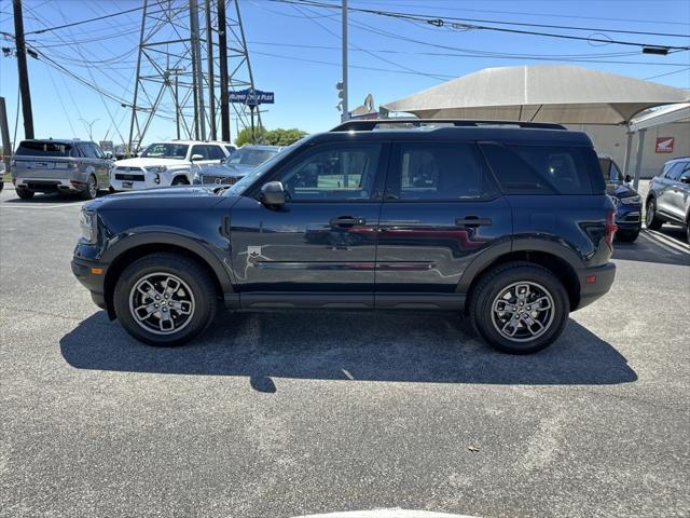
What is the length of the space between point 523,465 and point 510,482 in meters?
0.19

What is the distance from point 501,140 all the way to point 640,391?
215cm

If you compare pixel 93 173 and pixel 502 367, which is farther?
pixel 93 173

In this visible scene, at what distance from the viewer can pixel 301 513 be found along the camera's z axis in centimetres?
231

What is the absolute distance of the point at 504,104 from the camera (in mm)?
14008

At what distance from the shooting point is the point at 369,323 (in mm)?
4883

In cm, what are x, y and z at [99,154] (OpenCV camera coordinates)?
(-786, -333, 1600)

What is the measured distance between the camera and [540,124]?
4.30 metres

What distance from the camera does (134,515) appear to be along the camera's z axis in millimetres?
2277

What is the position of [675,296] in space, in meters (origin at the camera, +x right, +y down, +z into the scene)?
(4.03, 0.45, 6.09)

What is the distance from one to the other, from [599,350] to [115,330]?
14.2 feet

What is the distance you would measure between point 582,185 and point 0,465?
4338 millimetres

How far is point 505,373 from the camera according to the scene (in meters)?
3.83

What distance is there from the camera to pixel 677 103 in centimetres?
1305

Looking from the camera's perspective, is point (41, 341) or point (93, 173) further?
point (93, 173)

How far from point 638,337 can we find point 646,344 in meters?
0.20

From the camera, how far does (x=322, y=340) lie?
442 centimetres

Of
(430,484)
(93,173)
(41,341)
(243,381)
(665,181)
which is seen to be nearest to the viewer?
(430,484)

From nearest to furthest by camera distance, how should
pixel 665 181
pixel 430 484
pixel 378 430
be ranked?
1. pixel 430 484
2. pixel 378 430
3. pixel 665 181

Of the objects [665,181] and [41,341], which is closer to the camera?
[41,341]

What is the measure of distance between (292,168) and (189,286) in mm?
1278

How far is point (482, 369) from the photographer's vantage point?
12.8 feet

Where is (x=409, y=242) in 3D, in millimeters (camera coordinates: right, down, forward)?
(511, -133, 3975)
